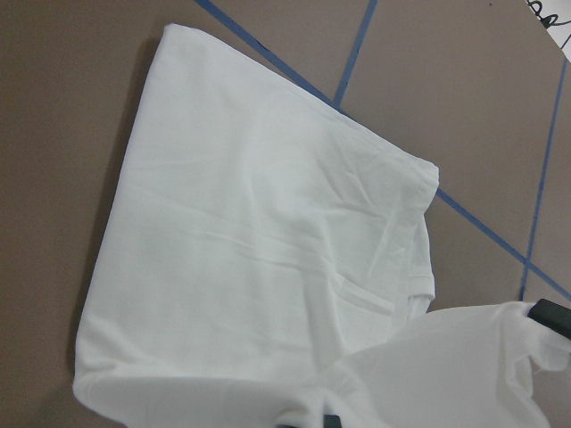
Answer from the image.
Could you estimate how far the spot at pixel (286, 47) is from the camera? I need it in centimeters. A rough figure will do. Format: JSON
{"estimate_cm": 41}
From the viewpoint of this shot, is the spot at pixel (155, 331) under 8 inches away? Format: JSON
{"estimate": false}
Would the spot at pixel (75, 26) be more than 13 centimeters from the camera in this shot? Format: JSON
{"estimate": true}
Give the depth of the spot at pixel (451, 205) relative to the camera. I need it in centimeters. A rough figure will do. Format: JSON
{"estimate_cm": 52}
